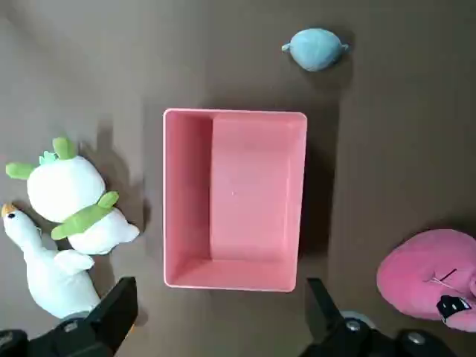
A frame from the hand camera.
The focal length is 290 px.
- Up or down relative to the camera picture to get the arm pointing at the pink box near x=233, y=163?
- Go up to aim at the pink box.
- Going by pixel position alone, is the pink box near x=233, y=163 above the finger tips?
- Yes.
